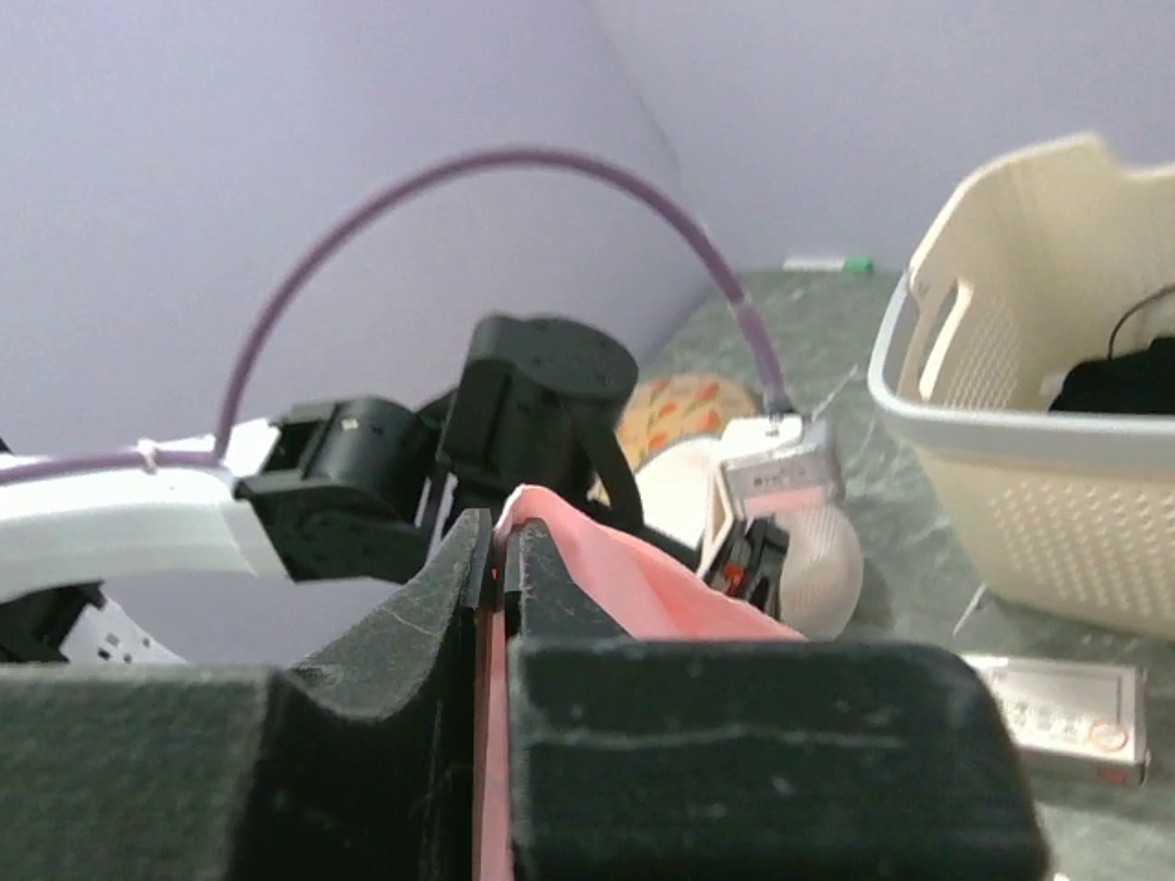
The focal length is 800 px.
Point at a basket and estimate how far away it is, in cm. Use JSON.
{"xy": [1126, 514], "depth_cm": 39.4}
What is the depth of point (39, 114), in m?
0.644
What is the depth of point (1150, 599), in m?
0.433
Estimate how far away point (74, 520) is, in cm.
36.2
